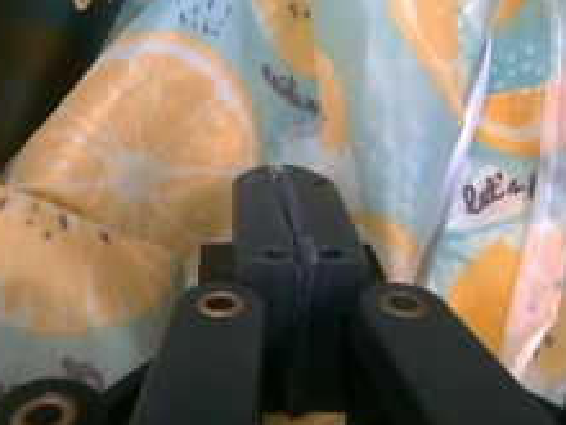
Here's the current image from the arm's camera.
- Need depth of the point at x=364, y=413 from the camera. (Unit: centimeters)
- 7.9 cm
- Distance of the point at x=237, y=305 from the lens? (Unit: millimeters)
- 72 mm
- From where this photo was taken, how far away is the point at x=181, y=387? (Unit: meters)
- 0.059 m
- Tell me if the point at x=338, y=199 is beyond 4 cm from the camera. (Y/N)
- Y
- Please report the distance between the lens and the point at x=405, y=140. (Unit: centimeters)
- 10.0 cm
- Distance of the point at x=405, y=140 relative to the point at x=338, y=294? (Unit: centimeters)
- 3.3 cm
